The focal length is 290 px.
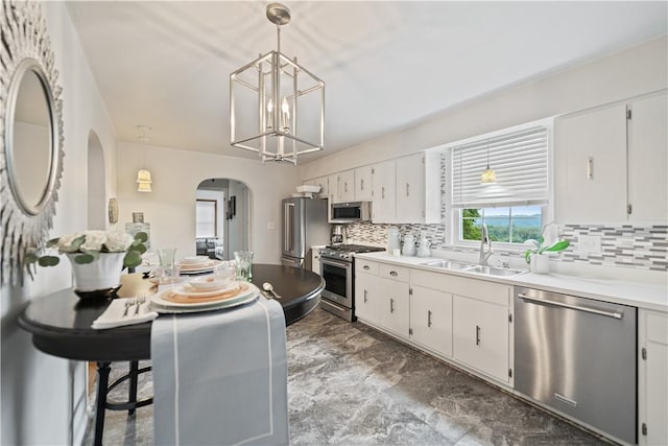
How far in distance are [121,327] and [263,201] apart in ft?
15.4

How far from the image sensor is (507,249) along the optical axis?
110 inches

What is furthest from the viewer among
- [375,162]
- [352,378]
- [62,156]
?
[375,162]

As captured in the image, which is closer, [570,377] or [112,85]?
[570,377]

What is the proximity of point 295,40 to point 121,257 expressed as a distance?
1.59 meters

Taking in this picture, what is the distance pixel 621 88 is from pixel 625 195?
74 cm

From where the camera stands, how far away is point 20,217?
3.25ft

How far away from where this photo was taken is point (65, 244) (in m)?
1.07

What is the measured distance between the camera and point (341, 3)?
1511 millimetres

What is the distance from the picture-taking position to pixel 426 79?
7.61 ft

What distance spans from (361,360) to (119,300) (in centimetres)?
222

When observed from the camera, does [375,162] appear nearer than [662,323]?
No

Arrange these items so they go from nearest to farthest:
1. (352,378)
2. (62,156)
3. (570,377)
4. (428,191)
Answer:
(62,156), (570,377), (352,378), (428,191)

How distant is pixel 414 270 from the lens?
9.69 feet

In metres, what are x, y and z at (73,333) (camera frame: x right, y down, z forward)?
(-0.74, 0.31, 0.81)

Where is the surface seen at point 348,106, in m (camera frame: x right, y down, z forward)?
(0.14, -1.18, 2.88)

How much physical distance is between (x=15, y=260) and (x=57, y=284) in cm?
62

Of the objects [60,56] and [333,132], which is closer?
[60,56]

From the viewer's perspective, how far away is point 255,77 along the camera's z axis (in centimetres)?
228

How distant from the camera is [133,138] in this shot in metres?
4.02

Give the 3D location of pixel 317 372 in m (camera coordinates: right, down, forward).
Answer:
(-0.14, 1.32, 2.52)

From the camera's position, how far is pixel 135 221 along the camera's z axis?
427 centimetres

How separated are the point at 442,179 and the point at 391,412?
8.34 feet
